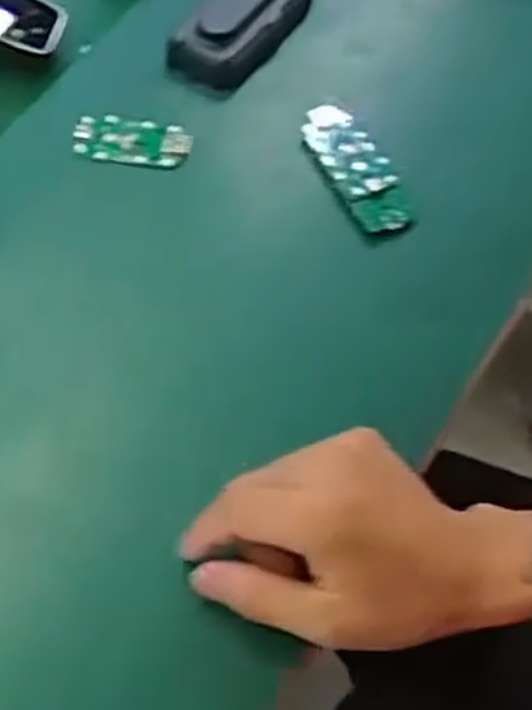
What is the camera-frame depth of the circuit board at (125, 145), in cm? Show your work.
Edge pixels: (72, 133), (191, 148)
Actual size across the view ~ 7.0 cm
Apparent size = sqrt((191 - 72)**2 + (148 - 133)**2) = 120 px
Focal length ~ 950 px
Depth = focal length * actual size / apparent size = 950 * 7.0 / 120 = 55.4 cm
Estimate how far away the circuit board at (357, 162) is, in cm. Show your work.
Edge pixels: (315, 106), (401, 232)
Actual size across the view ~ 8.6 cm
Apparent size = sqrt((401 - 315)**2 + (232 - 106)**2) = 153 px
Depth = focal length * actual size / apparent size = 950 * 8.6 / 153 = 53.4 cm
